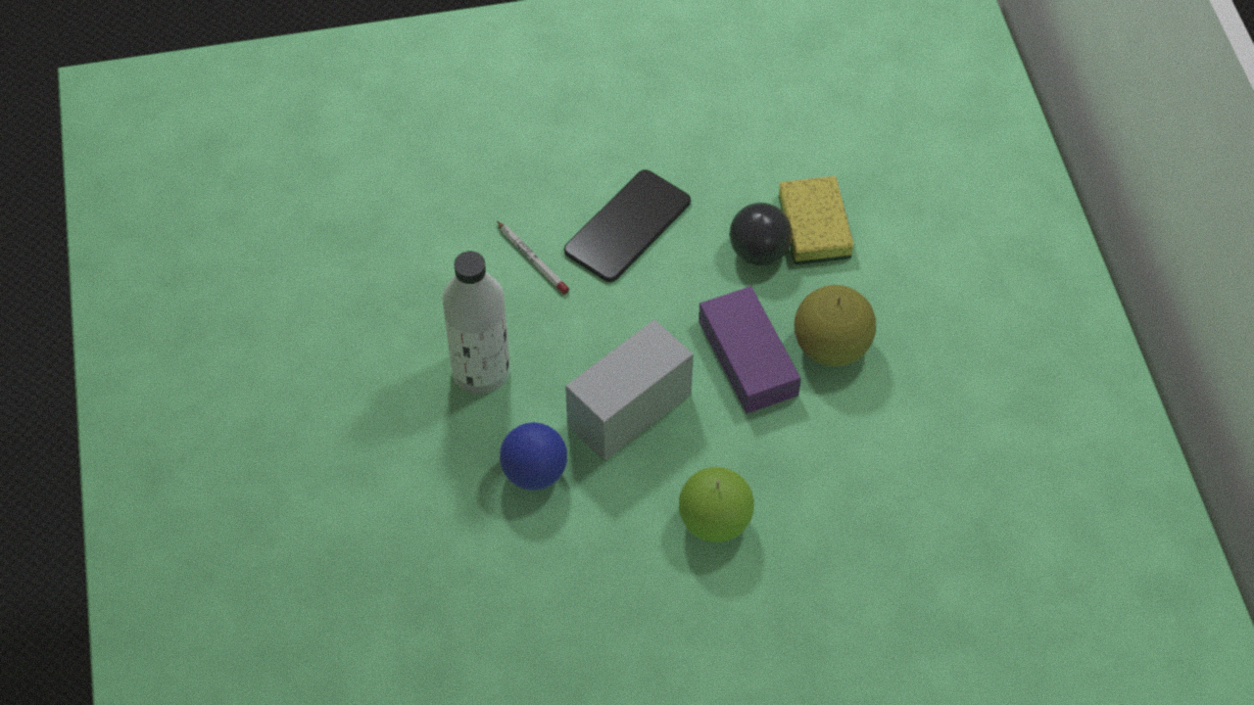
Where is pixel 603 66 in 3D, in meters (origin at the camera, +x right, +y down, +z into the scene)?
(-0.026, -0.327, 2.300)

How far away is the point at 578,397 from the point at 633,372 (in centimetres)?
6.1

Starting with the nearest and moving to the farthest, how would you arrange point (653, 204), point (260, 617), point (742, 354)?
point (260, 617), point (742, 354), point (653, 204)

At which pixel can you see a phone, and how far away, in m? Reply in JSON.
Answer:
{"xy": [627, 225], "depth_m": 2.162}

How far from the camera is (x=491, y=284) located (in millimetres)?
1942

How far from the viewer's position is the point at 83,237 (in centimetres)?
216.3

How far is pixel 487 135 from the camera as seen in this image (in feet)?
7.358

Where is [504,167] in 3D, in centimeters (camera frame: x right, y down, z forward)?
(-13.5, -20.3, 221.7)

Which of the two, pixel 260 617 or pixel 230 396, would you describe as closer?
pixel 260 617

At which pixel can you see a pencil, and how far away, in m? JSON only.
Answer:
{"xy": [534, 258], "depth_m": 2.137}

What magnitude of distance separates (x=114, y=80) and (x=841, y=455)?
3.075 feet

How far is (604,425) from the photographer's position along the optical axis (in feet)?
6.403

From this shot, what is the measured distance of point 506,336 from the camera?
200.6 cm

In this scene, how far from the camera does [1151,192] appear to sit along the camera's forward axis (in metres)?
2.115

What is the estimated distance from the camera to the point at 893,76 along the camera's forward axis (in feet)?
7.517

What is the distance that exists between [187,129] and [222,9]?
1.370 meters

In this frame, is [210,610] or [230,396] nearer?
[210,610]

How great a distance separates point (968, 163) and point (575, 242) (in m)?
0.446

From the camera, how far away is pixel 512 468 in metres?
1.947
